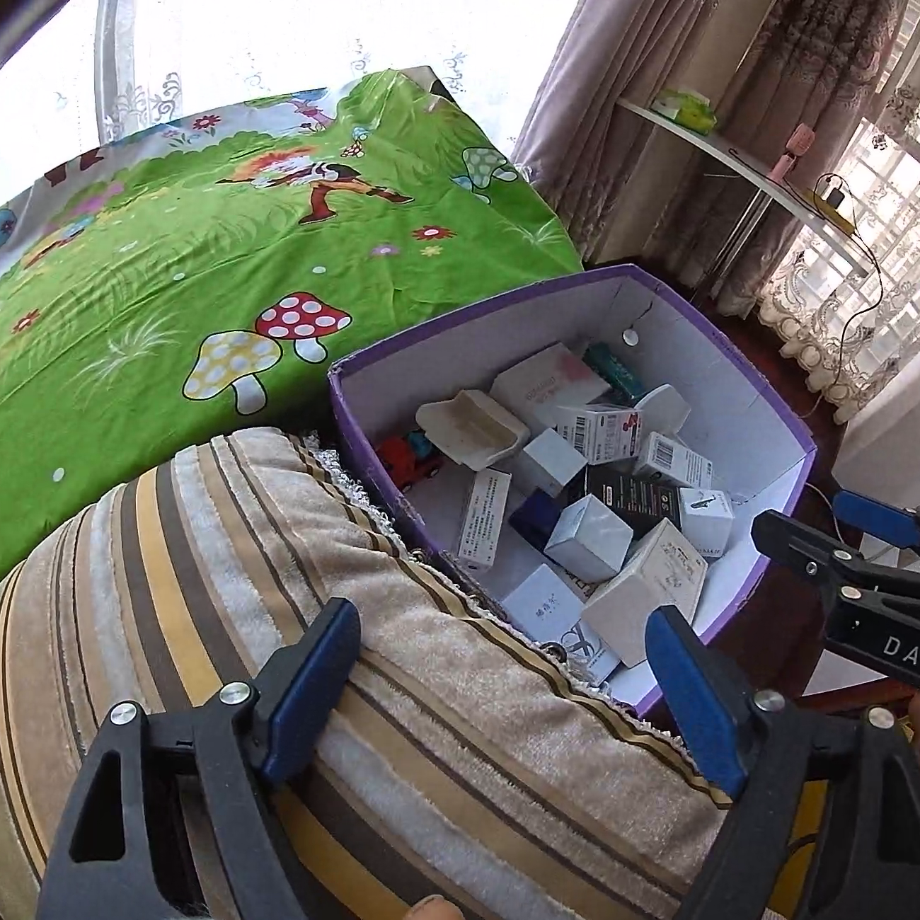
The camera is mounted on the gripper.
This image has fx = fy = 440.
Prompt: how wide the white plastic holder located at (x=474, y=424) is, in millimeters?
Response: 67

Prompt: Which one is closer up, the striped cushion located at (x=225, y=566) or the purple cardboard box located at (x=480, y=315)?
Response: striped cushion

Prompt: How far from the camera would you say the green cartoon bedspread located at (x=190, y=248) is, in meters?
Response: 0.256

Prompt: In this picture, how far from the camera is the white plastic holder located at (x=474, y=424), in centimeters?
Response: 32.9

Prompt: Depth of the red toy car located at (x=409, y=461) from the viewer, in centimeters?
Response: 30.0

